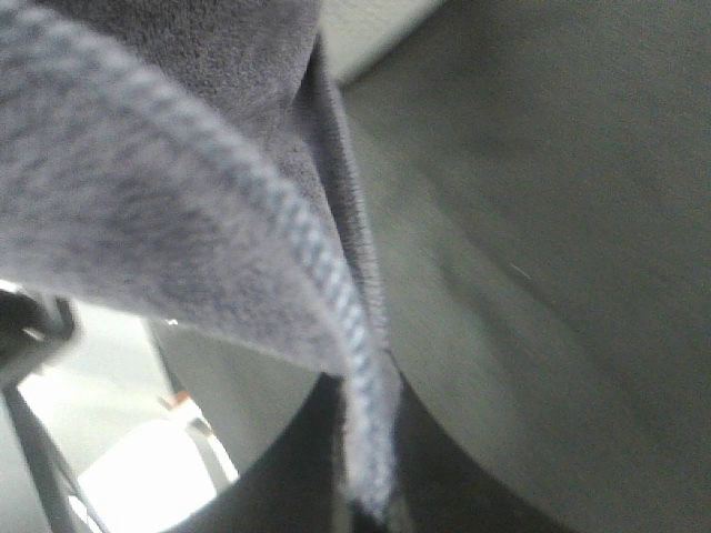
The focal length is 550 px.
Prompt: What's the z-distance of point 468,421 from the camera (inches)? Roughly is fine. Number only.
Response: 15

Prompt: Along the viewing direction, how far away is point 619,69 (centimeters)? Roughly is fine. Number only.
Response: 41

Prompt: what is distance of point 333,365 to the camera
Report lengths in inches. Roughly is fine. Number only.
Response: 4

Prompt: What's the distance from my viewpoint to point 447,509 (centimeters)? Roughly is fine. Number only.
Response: 6

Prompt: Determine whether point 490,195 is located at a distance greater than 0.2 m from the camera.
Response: yes

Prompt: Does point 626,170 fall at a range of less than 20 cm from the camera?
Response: no

